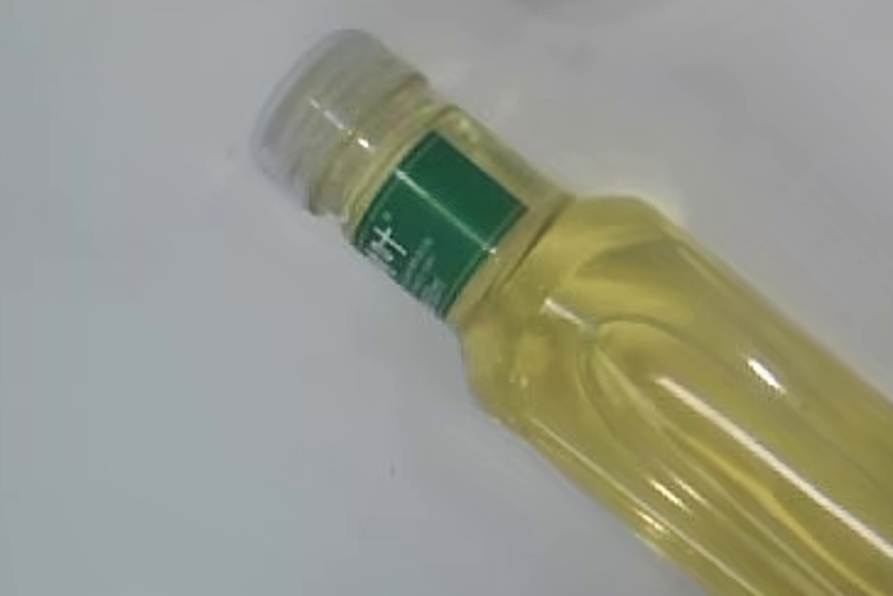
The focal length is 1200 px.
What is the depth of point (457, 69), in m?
0.307
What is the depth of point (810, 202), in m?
0.310
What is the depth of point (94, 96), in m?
0.306
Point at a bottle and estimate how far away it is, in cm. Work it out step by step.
Pixel: (700, 415)
Opposite edges: (568, 475), (734, 278)
Size in pixels = sqrt((734 - 568)^2 + (475 - 278)^2) = 258 px
Real size: about 5.6 cm
Depth = focal length * real size / size in pixels = 1200 * 5.6 / 258 = 26.0 cm
